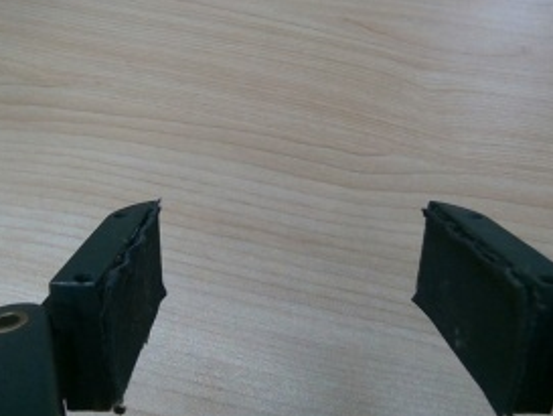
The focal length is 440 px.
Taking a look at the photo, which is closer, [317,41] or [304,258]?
[304,258]

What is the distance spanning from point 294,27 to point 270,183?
0.357 feet

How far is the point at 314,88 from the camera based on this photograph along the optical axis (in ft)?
0.70

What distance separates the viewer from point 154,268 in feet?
0.31

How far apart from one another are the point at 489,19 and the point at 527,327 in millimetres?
233

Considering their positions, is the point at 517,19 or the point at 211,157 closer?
the point at 211,157

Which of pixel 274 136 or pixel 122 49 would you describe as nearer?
pixel 274 136

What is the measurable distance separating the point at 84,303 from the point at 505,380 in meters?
0.07

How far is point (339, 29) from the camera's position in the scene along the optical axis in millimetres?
242

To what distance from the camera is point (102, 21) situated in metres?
0.24

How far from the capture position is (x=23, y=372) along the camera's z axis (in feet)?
0.18

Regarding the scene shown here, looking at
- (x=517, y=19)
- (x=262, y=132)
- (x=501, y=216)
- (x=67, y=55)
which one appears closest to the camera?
(x=501, y=216)

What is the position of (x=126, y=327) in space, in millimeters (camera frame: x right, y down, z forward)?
(-27, 21, 77)

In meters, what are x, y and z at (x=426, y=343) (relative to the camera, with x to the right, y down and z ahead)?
(0.049, 0.044, 0.147)

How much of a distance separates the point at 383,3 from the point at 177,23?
0.393ft

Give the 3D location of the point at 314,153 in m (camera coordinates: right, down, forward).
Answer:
(0.016, -0.024, 0.191)

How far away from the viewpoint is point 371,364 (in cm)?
14.2

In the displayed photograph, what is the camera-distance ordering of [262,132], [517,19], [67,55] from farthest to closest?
[517,19]
[67,55]
[262,132]

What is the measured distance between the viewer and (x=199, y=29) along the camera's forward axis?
23.9 cm

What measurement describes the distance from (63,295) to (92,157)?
13.5 cm

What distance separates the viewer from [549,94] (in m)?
0.22

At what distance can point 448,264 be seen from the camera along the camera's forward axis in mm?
93

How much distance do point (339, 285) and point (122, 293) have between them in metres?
0.10
